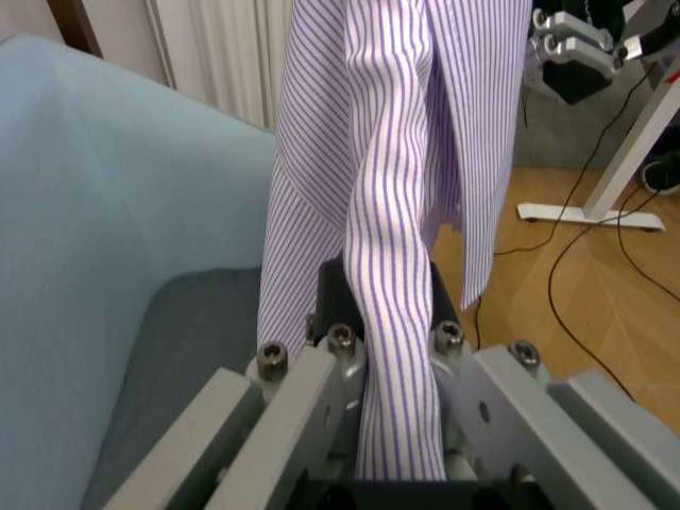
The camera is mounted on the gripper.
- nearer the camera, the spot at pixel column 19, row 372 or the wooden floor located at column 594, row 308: spot at pixel column 19, row 372
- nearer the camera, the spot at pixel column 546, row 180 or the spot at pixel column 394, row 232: spot at pixel column 394, row 232
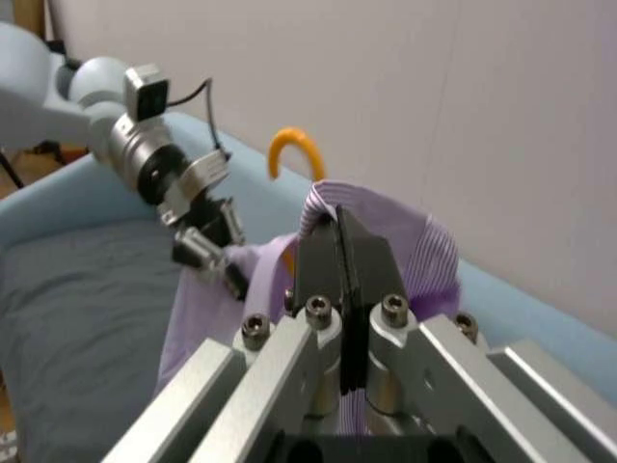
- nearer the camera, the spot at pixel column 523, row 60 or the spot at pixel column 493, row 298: spot at pixel column 523, row 60
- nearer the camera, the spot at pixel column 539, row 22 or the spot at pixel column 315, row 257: spot at pixel column 315, row 257
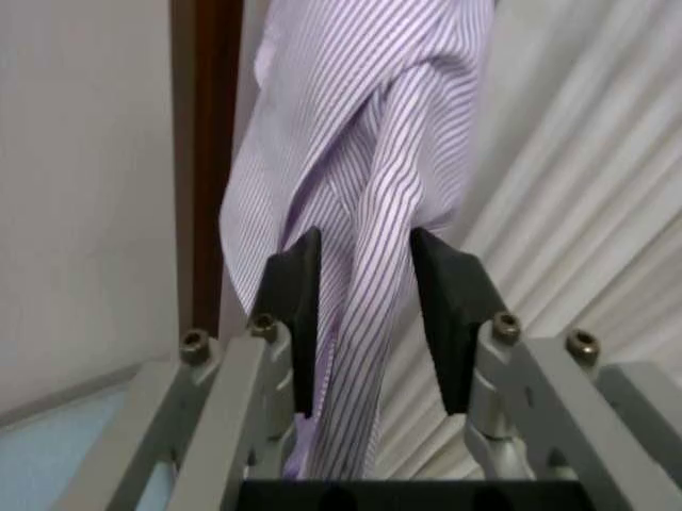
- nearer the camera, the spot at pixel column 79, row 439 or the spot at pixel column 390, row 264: spot at pixel column 390, row 264
